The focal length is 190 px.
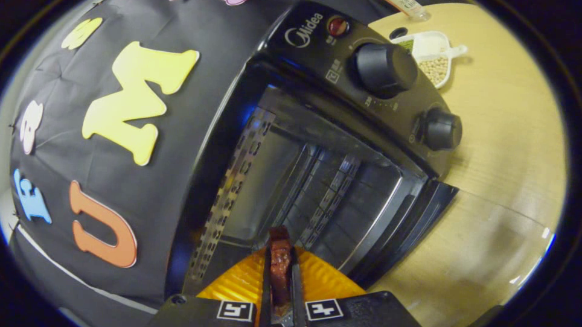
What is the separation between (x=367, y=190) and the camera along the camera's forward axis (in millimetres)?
186

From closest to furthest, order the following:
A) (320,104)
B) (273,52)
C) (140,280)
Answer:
(273,52) < (320,104) < (140,280)

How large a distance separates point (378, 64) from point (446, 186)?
0.423ft

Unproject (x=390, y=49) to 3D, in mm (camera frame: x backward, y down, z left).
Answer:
(-75, -70, -54)

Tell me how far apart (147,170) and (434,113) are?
57.5 centimetres

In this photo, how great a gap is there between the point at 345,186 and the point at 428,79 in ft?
0.523

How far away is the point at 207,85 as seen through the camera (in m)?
0.430

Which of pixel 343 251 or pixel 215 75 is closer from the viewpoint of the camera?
pixel 343 251

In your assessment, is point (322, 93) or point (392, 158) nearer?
point (322, 93)

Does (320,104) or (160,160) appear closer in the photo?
(320,104)

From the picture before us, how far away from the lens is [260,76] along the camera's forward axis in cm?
8.5

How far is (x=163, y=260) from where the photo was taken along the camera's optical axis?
1.387 feet

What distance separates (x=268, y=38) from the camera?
0.237 feet

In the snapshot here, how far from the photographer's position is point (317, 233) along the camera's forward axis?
0.217m

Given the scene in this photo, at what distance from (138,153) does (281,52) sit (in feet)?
1.688

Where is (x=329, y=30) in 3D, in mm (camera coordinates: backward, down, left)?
(-78, -82, -22)

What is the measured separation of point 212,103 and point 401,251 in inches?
19.74

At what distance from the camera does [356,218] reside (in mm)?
181

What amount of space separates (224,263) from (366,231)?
0.225 m

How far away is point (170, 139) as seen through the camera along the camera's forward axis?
1.389 feet

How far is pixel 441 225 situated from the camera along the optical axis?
0.134 m

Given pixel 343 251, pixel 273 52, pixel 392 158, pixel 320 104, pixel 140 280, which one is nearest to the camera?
pixel 273 52

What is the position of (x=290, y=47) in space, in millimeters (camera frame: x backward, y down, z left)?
(-76, -63, 0)
